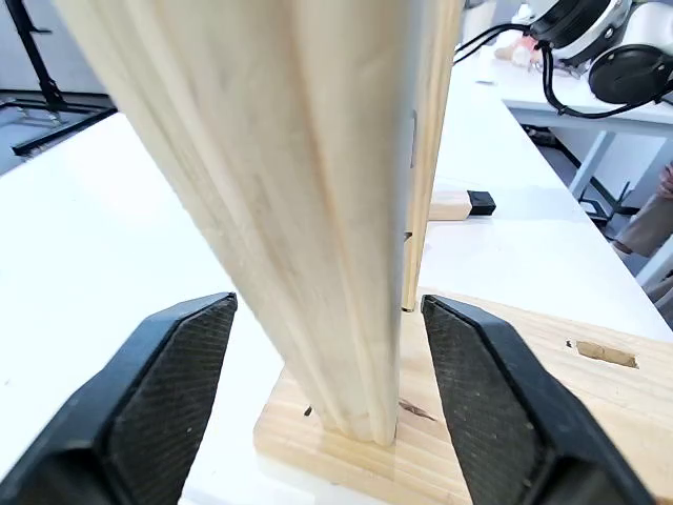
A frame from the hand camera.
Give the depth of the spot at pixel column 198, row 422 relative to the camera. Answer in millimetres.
76
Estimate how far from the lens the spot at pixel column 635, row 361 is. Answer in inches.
9
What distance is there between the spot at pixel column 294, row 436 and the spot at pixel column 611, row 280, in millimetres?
319
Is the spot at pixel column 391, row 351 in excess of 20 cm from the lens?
no
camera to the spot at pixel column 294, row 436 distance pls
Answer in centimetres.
18
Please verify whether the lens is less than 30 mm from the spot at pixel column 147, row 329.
no
